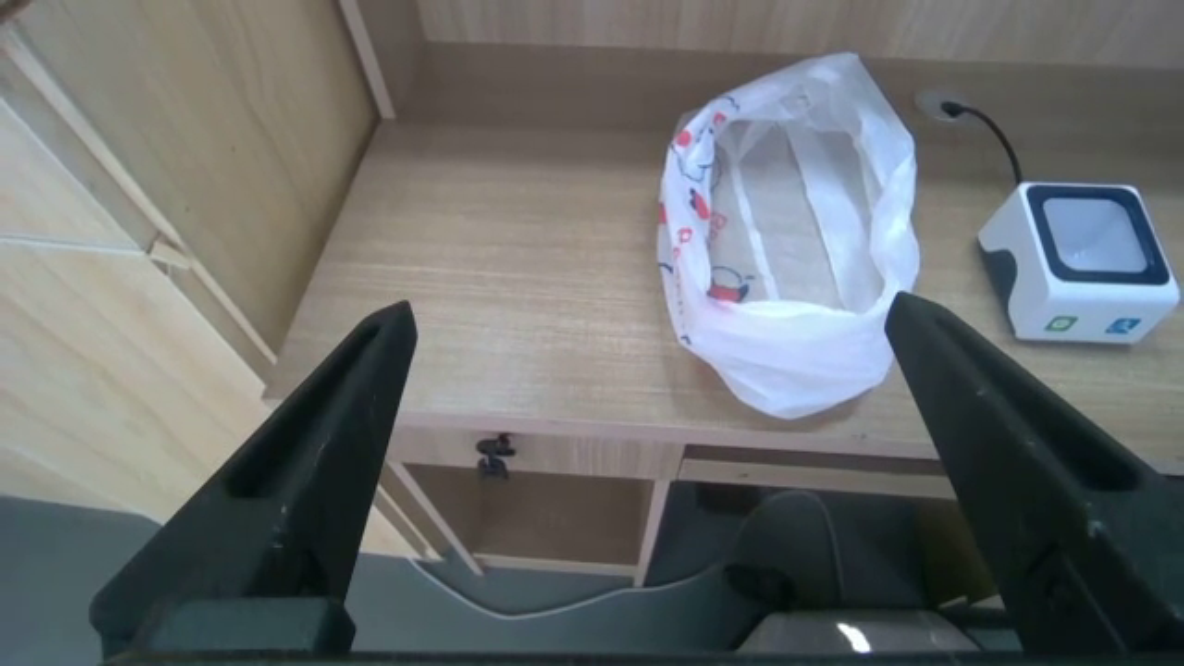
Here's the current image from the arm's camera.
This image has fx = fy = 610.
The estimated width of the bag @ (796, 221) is 20.5 centimeters.
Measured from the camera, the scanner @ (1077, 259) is 44.8 centimeters away.
